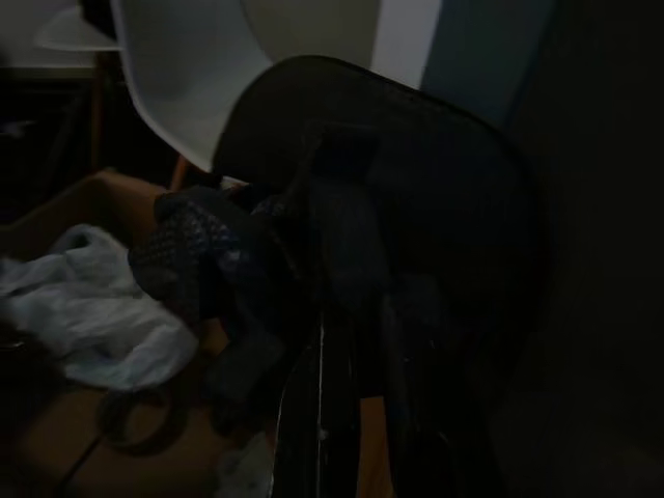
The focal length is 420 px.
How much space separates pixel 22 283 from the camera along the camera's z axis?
43.5 cm

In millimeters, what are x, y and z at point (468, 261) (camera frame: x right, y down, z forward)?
(140, 19, 432)

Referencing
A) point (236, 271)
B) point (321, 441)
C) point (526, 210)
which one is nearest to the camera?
point (321, 441)

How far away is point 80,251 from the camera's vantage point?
472mm

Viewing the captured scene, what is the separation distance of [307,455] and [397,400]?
0.017m

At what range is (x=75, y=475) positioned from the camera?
430mm

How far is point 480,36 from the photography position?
444 millimetres

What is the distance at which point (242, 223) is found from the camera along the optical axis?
136mm

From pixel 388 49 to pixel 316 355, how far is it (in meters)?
0.521

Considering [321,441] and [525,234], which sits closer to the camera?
[321,441]

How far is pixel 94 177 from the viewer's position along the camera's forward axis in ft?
1.719

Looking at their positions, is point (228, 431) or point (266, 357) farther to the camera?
point (228, 431)

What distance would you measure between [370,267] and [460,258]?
0.356 metres

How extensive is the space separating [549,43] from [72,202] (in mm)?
570

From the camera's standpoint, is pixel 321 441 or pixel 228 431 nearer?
pixel 321 441

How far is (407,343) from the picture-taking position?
0.079m

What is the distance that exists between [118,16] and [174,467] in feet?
2.849

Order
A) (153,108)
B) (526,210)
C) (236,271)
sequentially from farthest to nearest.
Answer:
(153,108) > (526,210) > (236,271)

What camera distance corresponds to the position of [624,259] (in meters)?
0.374

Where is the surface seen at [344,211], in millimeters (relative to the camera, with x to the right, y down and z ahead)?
(4, -9, 114)

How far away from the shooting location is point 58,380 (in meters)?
0.487

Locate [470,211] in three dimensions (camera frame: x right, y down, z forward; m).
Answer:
(0.142, -0.033, 0.429)

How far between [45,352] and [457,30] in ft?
1.811
